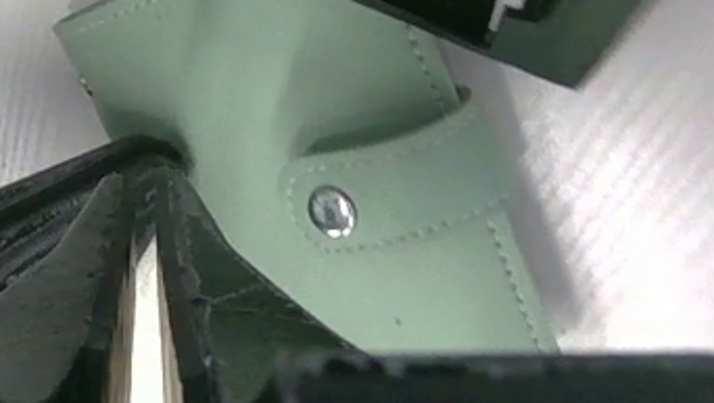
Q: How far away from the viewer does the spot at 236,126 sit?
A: approximately 18.1cm
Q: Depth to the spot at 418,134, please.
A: approximately 16.9cm
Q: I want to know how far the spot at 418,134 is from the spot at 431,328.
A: approximately 4.0cm
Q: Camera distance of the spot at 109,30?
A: approximately 18.1cm
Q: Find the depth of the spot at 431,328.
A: approximately 18.6cm
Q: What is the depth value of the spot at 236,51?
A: approximately 17.2cm
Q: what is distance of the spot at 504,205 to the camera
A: approximately 17.4cm
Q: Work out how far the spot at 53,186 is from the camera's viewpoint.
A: approximately 17.6cm
